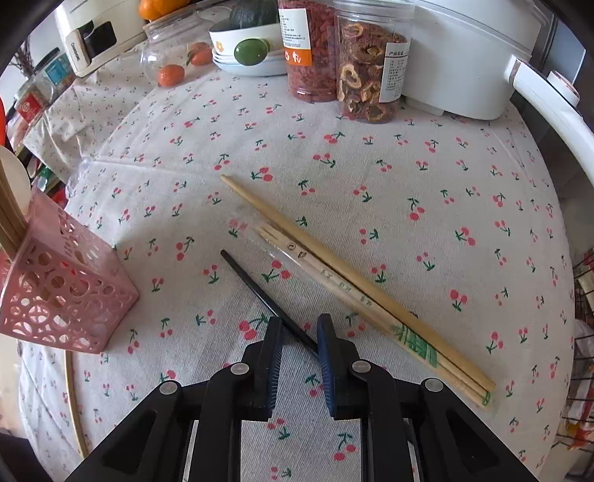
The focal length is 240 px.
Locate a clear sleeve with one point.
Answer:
[357, 296]

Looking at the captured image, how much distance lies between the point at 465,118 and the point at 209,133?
0.27 meters

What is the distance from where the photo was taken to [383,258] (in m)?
0.13

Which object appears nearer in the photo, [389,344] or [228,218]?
[389,344]

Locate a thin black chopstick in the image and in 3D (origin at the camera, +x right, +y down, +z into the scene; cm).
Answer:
(257,293), at (-2.3, 3.0, 13.2)

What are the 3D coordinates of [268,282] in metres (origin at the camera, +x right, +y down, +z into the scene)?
(-0.016, 0.024, 0.135)

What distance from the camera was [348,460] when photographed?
8.5 cm

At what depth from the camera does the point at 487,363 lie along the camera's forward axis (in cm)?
9.7

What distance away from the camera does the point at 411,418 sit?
0.184ft

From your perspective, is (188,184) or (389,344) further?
(188,184)

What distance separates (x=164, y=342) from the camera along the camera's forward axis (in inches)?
4.86

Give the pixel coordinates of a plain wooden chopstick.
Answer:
(338, 262)

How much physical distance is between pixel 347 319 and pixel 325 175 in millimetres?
98

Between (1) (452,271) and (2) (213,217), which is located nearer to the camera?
(1) (452,271)

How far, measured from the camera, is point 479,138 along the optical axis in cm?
17.5

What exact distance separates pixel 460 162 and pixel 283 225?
161 mm

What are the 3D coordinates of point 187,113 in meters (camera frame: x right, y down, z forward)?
(-0.123, -0.147, 0.222)

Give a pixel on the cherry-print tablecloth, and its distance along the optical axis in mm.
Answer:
(454, 185), 152 mm

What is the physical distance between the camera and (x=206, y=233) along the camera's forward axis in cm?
15.3

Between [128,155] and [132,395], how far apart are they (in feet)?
0.79

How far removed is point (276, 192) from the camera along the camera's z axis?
0.16 metres
